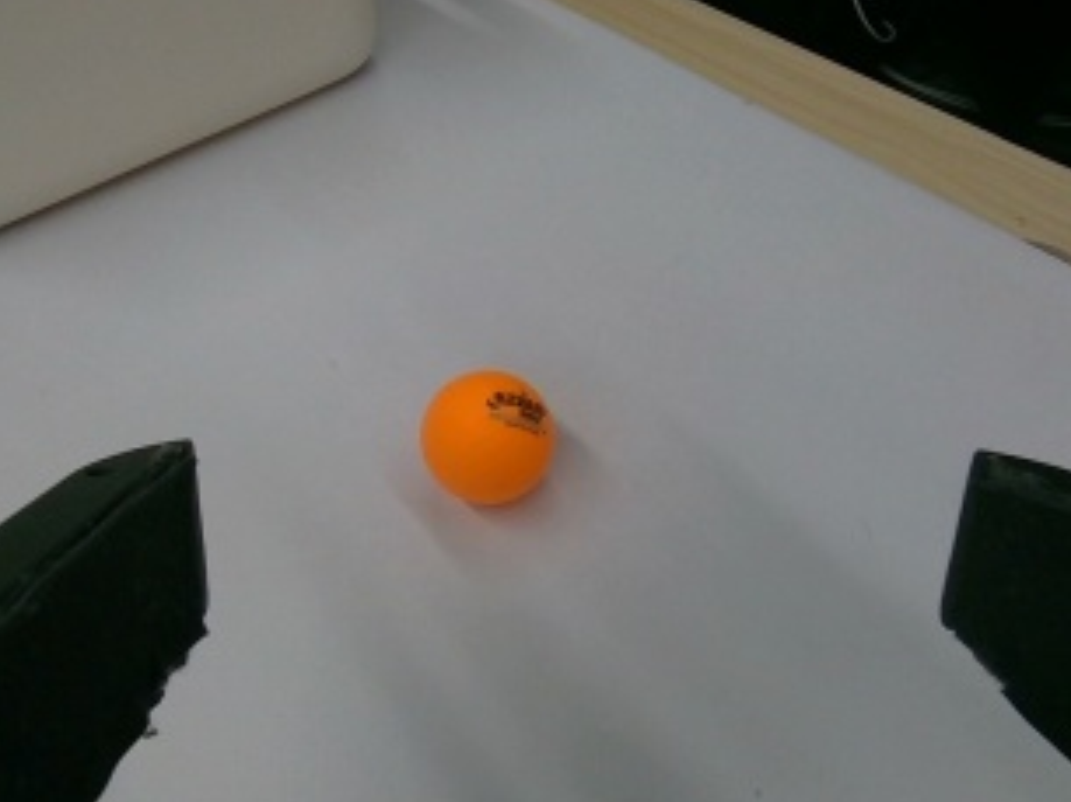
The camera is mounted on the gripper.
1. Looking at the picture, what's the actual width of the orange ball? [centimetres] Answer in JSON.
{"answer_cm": 3.8}
